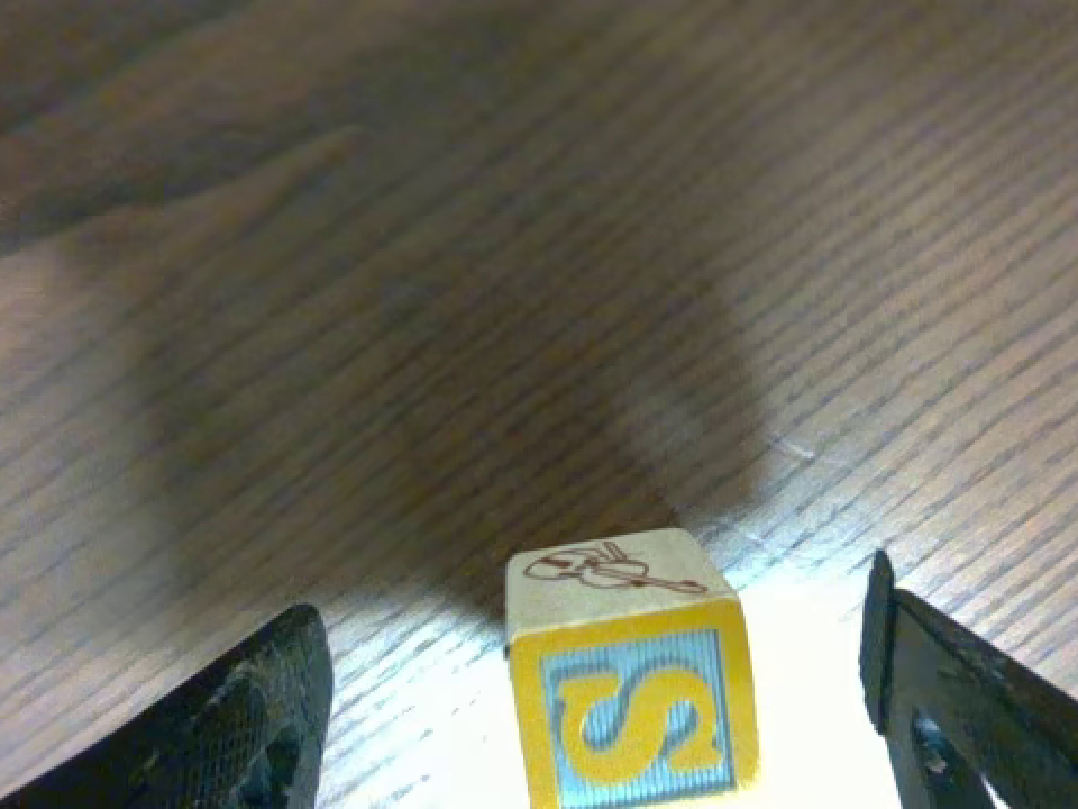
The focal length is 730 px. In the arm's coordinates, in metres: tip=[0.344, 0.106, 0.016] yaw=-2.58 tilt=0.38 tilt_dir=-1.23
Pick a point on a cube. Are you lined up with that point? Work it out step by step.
Cube: pixel (632, 677)
Spot straight below the gripper: (586, 668)
Offset right in the picture ≈ 0.004 m
Offset up in the picture ≈ 0.003 m
Picture right, in the arm's axes = (cos(yaw), sin(yaw)) = (cos(-2.58), sin(-2.58)) = (-0.846, -0.533)
Picture up, in the arm's axes = (-sin(yaw), cos(yaw)) = (0.533, -0.846)
Move = offset right × picture right + offset up × picture up = 0.004 × (-0.846, -0.533) + 0.003 × (0.533, -0.846) = (-0.002, -0.005) m
Target = tip + move = (0.344, 0.106) + (-0.002, -0.005) = (0.342, 0.101) m
Length of the move = √((-0.002)² + (-0.005)²) = 0.005 m
Lined up (within 0.02 m)? 0.005 < 0.02, so yes
